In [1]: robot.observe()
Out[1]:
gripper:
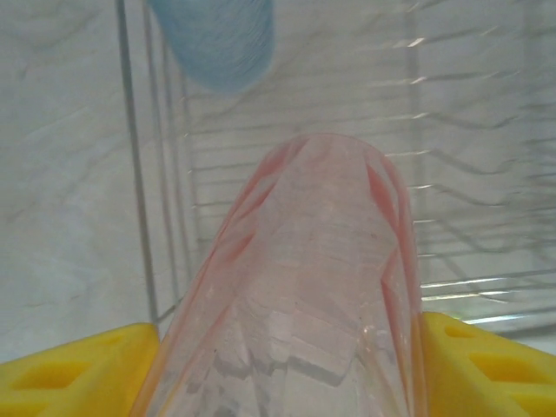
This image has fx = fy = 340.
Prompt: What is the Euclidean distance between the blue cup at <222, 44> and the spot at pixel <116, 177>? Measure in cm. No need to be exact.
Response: 15 centimetres

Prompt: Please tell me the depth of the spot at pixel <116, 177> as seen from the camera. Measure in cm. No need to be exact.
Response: 30 centimetres

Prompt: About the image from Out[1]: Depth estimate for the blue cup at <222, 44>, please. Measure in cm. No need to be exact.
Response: 30 centimetres

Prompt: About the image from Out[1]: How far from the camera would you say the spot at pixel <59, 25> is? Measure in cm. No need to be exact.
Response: 29 centimetres

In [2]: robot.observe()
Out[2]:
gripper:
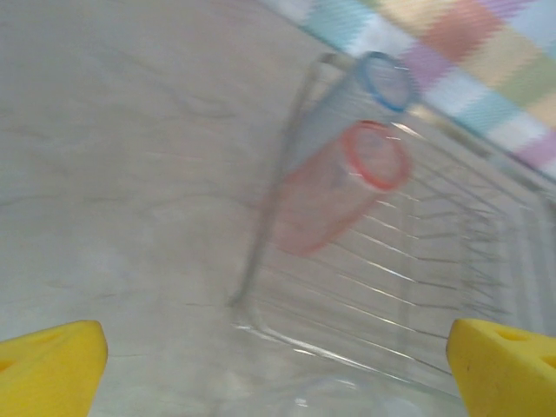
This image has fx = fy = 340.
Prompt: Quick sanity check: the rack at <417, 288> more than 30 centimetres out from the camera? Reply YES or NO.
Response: YES

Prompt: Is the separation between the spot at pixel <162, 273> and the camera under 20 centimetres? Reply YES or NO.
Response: NO

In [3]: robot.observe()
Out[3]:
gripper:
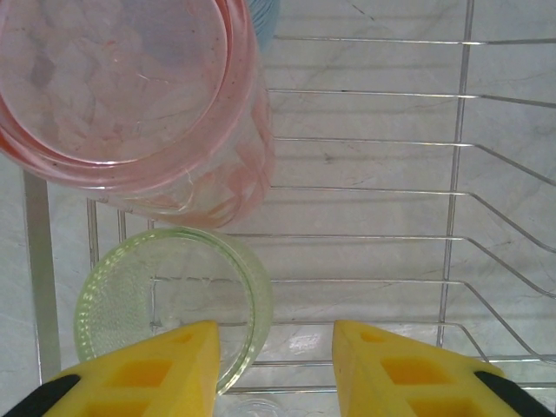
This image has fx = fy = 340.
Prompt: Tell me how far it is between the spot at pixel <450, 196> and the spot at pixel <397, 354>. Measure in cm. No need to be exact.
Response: 21 centimetres

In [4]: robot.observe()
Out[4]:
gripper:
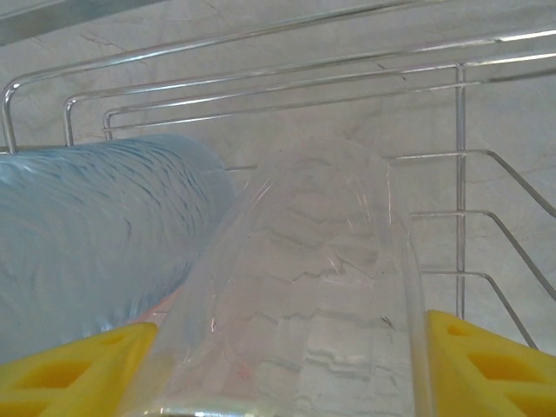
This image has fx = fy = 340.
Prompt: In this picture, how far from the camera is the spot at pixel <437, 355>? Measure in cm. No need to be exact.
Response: 7 centimetres

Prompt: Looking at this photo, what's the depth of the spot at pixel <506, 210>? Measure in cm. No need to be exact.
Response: 18 centimetres

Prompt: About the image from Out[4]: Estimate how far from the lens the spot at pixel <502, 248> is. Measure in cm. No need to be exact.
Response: 19 centimetres

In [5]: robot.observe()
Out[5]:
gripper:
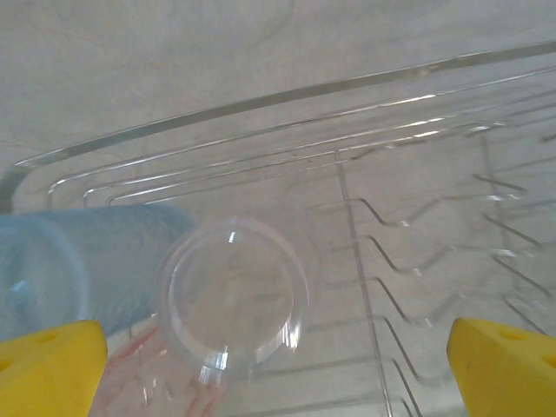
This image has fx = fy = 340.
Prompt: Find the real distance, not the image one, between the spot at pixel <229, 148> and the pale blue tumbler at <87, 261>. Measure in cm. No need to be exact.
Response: 18 centimetres

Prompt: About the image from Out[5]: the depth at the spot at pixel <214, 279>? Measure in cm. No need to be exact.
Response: 29 centimetres

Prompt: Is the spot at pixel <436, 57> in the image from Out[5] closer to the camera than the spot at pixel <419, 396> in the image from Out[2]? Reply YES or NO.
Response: YES

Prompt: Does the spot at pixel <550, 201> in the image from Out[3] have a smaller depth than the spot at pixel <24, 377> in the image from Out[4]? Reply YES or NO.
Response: NO

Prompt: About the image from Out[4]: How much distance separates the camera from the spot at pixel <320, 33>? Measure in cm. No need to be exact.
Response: 19 centimetres

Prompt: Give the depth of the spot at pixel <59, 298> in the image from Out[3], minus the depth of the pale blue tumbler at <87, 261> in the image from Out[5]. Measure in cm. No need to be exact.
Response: 10 centimetres

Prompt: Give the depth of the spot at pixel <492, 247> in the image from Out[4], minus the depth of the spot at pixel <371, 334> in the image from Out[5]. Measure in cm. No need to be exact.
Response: -9 centimetres

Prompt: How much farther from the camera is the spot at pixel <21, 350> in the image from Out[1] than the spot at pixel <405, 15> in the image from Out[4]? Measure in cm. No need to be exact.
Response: 13 centimetres

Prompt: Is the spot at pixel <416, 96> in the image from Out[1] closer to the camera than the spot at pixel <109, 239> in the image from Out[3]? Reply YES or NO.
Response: NO

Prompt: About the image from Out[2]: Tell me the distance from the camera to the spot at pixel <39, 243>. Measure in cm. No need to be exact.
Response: 28 centimetres

